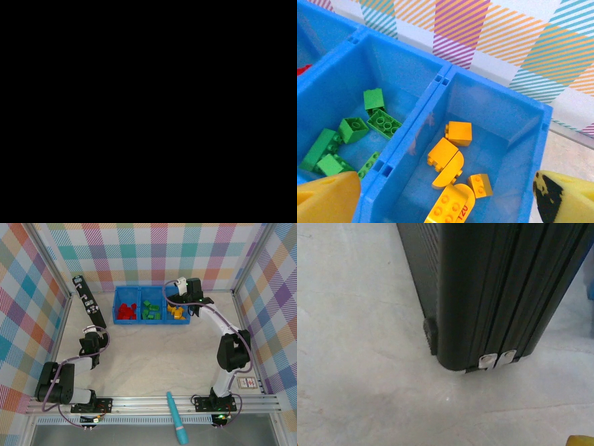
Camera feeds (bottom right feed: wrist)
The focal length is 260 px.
[request] Tell me the distance from the viewpoint to the spot at pixel [572, 236]. Use metres. Tell me briefly.
[reply] Estimated at 0.101 metres.
[request] If you stretched a string from the spot at pixel [550, 424] straight to the spot at pixel [368, 334], how long would it be? Use metres. Tell me briefly.
[reply] 0.142 metres
[request] Say which is nearer to the lens: the spot at pixel [353, 360] or the spot at pixel [300, 422]. Tell me briefly.
[reply] The nearer one is the spot at pixel [300, 422].
[request] Depth comparison between the spot at pixel [368, 334] and the spot at pixel [520, 344]: which is farther? Tell me briefly.
[reply] The spot at pixel [368, 334], it's more distant.
[request] Can you measure the spot at pixel [572, 236] to the spot at pixel [353, 360]? Use metres. Tell me briefly.
[reply] roughly 0.152 metres
[request] If you stretched a string from the spot at pixel [325, 395] straight to the spot at pixel [520, 344], how long would it be? Use metres. Tell me briefly.
[reply] Roughly 0.130 metres in a straight line.
